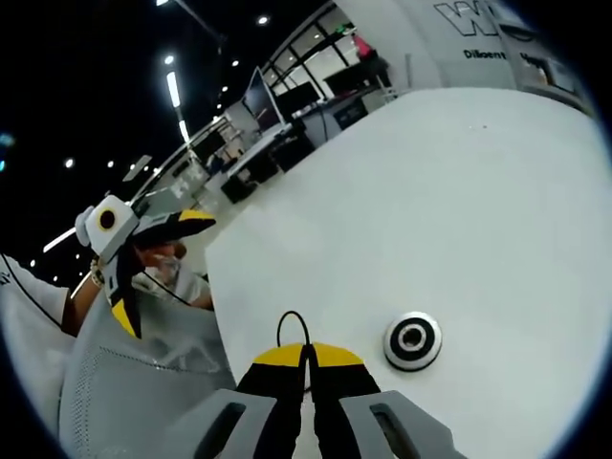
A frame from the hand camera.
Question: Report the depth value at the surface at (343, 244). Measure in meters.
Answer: roughly 0.238 m

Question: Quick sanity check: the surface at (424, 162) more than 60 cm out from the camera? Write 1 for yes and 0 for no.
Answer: 0

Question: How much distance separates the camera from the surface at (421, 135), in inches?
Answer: roughly 13.1 in

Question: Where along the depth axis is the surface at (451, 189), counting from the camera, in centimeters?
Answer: roughly 19.7 cm

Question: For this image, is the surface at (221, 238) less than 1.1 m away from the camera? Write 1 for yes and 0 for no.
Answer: 1

